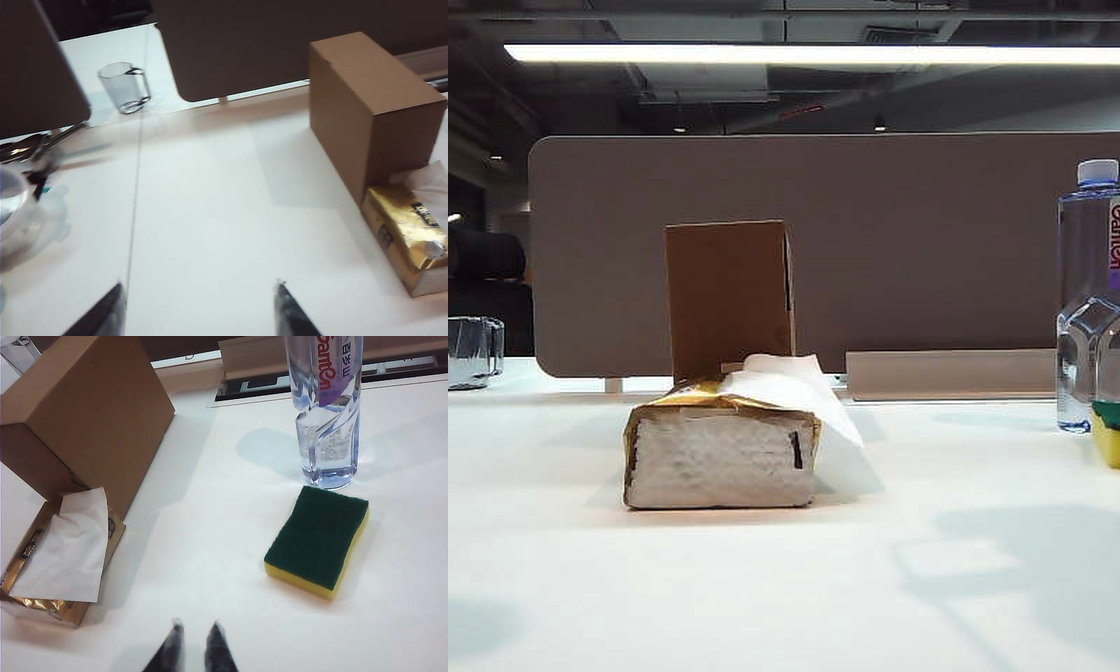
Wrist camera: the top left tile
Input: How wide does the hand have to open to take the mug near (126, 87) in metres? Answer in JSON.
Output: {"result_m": 0.10}
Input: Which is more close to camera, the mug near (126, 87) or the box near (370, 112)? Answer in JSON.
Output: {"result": "box"}
